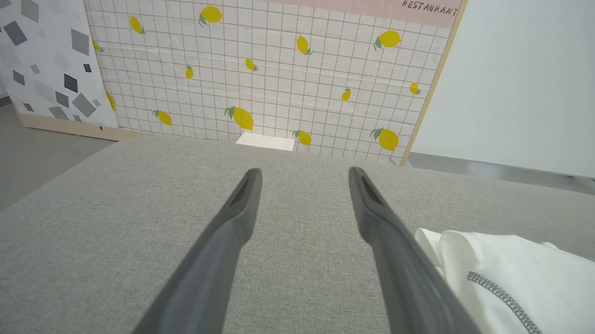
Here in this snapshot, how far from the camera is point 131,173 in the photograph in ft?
1.09

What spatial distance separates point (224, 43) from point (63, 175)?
650 millimetres

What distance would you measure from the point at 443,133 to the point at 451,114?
0.10m

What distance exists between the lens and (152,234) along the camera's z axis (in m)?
0.24

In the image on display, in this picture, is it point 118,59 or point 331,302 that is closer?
point 331,302

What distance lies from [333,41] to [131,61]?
76.3 cm

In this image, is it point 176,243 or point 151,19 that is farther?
point 151,19

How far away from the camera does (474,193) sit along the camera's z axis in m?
0.37

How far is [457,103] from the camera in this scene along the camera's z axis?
98.6cm

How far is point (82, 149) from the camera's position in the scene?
979 millimetres

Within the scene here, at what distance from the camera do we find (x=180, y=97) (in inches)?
36.13

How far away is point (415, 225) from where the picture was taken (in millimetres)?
288

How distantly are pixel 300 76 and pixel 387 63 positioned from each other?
1.009 ft

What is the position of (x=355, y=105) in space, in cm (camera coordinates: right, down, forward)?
(22.3, -20.5, 86.7)

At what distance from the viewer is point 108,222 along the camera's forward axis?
0.25 metres

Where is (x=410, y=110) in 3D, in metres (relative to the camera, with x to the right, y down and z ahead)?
(0.430, -0.184, 0.856)

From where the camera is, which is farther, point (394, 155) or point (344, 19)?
point (394, 155)
